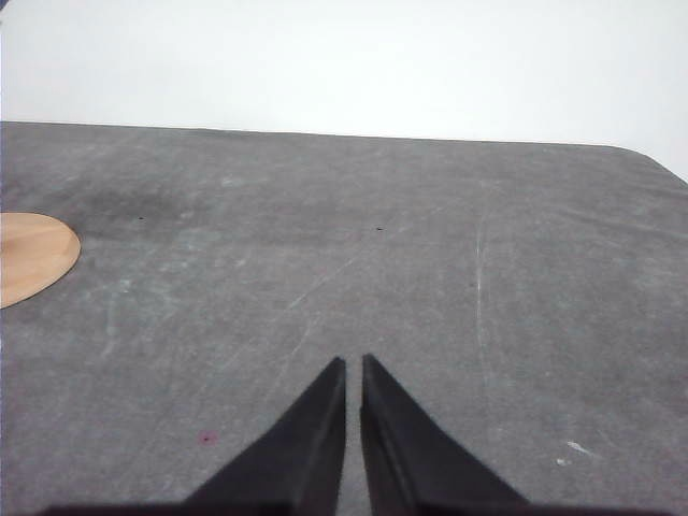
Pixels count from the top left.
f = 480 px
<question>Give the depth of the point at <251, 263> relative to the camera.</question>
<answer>approx. 0.398 metres</answer>
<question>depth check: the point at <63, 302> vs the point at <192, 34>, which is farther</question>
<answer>the point at <192, 34></answer>
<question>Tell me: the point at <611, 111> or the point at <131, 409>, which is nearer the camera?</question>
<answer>the point at <131, 409></answer>
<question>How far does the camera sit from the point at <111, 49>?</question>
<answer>approx. 0.660 metres</answer>
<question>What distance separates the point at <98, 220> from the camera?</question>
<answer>approx. 0.453 metres</answer>
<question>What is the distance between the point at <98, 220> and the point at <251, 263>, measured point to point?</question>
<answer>approx. 0.166 metres</answer>
